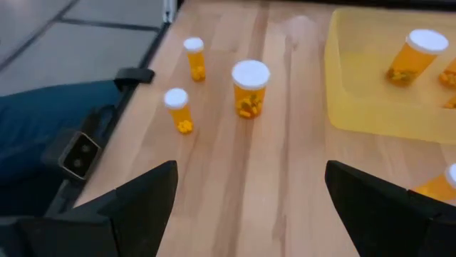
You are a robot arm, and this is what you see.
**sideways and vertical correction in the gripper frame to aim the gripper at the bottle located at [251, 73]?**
right 1.5 centimeters, up 2.1 centimeters

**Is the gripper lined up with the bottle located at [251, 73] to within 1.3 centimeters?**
no

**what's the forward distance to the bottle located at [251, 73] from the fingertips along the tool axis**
18.1 centimeters

